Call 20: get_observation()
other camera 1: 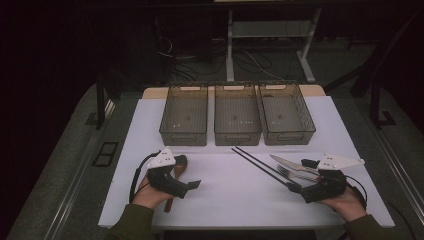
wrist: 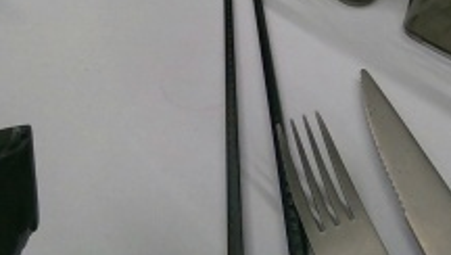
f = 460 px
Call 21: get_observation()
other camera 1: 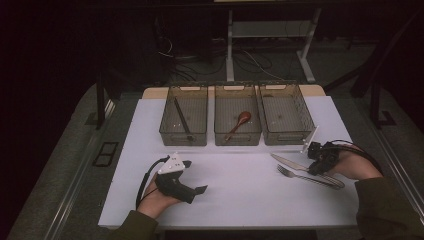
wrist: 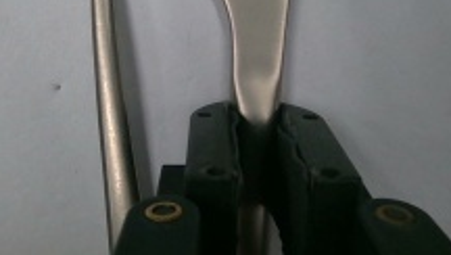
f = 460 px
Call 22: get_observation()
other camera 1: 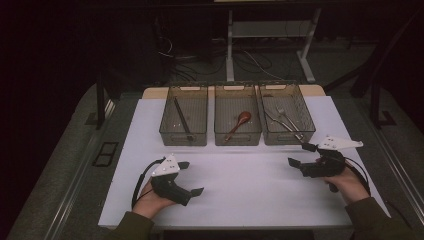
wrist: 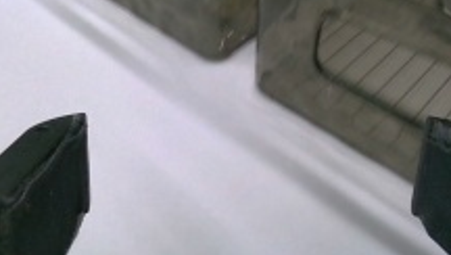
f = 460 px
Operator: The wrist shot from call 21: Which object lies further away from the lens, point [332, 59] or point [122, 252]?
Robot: Point [332, 59] is the more distant one.
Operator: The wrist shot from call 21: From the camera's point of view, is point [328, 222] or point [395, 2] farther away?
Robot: Point [395, 2] is further away.
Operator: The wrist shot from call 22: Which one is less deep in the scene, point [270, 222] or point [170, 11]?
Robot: Point [270, 222] is in front.
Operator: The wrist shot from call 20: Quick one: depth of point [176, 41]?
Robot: I'd estimate 23.3cm.
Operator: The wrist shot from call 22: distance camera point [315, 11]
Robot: It's roughly 16.6cm from the lens.
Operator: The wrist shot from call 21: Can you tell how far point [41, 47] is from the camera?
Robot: About 9.8cm.
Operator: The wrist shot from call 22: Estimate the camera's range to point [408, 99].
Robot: About 21.4cm.
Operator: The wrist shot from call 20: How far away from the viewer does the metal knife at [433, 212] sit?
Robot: I'd say 16.2cm.
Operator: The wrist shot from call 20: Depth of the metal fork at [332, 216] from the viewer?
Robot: Its depth is about 16.4cm.
